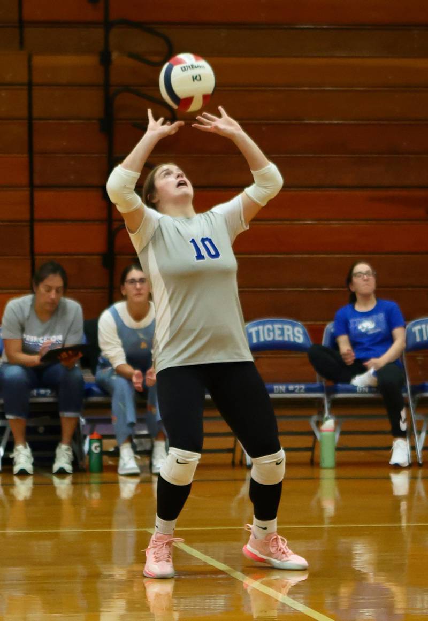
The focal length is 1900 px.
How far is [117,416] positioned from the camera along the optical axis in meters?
13.3

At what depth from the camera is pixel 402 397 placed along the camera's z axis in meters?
13.9

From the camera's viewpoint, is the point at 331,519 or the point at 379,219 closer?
the point at 331,519

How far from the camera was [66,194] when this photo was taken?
62.6 feet

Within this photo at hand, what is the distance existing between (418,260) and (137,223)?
41.6ft

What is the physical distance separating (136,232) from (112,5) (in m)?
12.0

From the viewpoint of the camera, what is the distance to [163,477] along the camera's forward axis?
7.16 m

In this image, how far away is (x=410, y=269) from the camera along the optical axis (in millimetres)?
19797

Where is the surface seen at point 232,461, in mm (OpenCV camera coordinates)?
(144, 1141, 14328)

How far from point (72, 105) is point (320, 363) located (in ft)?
18.6

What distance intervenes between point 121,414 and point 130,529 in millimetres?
4308

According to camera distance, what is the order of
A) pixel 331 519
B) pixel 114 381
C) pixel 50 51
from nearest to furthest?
pixel 331 519, pixel 114 381, pixel 50 51

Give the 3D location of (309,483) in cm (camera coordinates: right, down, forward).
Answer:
(61, 111, 1212)

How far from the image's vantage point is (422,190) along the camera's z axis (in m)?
19.8

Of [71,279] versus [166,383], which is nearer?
[166,383]

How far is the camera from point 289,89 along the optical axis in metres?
19.4

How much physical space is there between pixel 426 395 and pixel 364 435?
2.83m

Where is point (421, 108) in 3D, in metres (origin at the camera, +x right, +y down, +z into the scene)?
(2.16, -2.10, 19.70)

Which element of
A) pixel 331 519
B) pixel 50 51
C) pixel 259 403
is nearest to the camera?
pixel 259 403

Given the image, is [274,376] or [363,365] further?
[274,376]

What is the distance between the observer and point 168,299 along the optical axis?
7.34 metres

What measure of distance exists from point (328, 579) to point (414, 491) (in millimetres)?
4475

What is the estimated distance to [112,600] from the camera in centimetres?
630
